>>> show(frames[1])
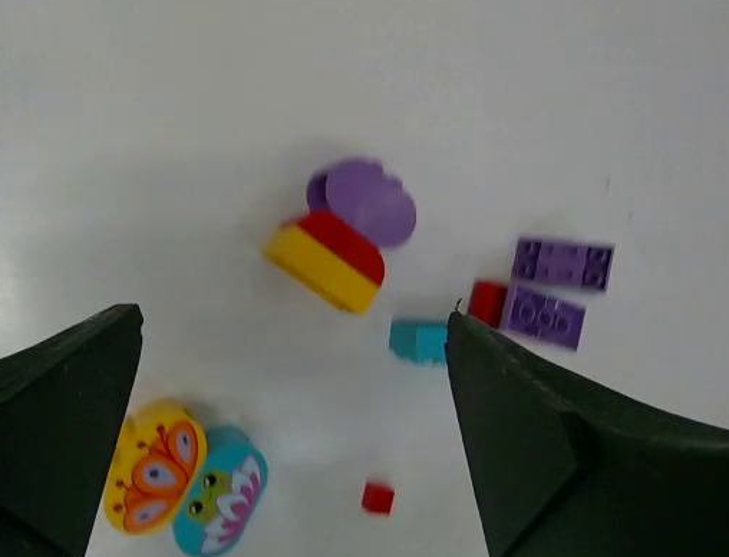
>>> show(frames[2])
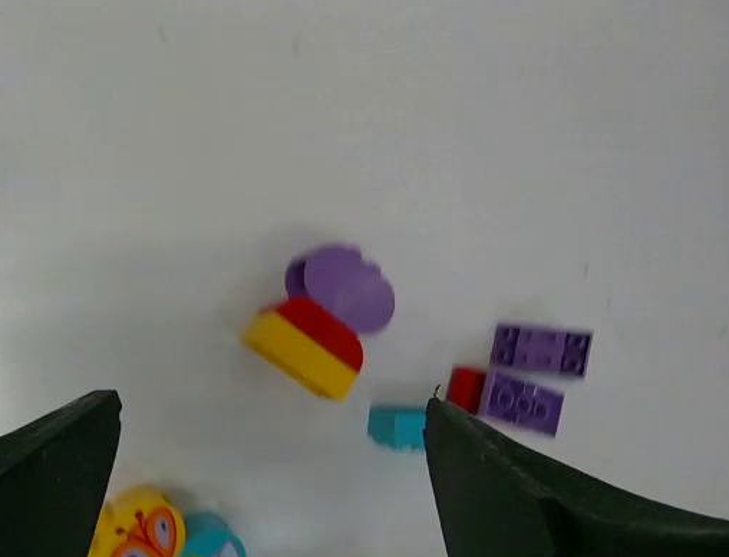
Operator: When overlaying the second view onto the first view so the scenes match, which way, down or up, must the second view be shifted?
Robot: Up
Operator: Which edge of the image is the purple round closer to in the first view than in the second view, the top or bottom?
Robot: Top
